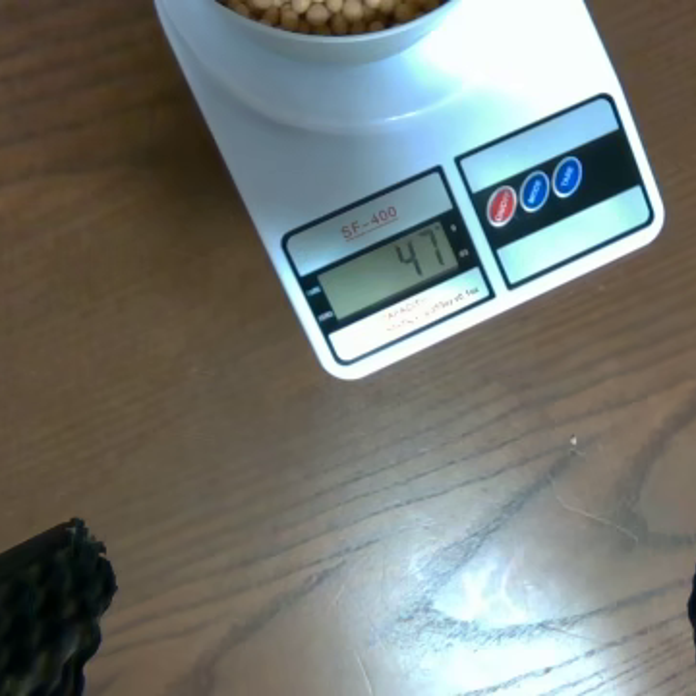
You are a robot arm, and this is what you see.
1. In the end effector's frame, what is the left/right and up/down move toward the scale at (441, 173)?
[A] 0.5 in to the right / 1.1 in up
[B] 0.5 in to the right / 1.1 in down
[A] 0.5 in to the right / 1.1 in up
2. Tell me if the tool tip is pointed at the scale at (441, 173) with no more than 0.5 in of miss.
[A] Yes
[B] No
[B] No
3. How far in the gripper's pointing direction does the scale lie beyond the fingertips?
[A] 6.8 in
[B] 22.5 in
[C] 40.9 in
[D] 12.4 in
[A] 6.8 in
